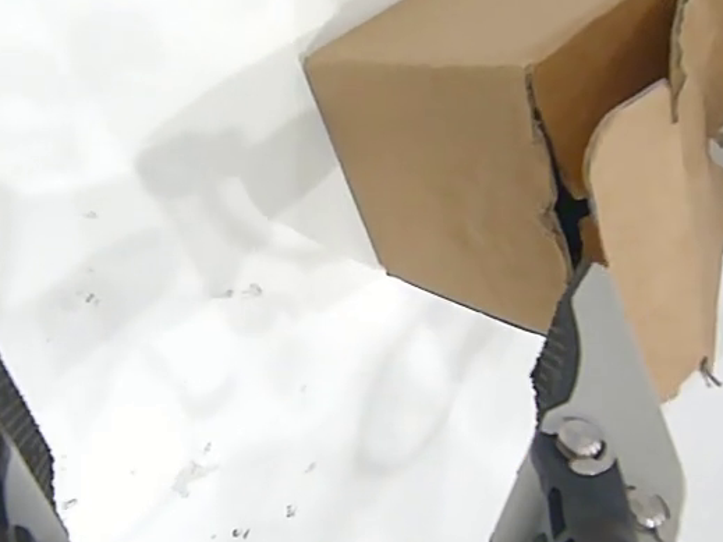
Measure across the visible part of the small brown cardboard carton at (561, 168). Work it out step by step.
Real size ≈ 10.0 cm
Endpoints: (346, 181), (711, 160)
Size in pixels = √((711 - 346)² + (181 - 160)²) = 366 px
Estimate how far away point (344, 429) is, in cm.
25.1
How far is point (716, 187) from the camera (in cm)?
17.0
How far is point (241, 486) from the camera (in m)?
0.23
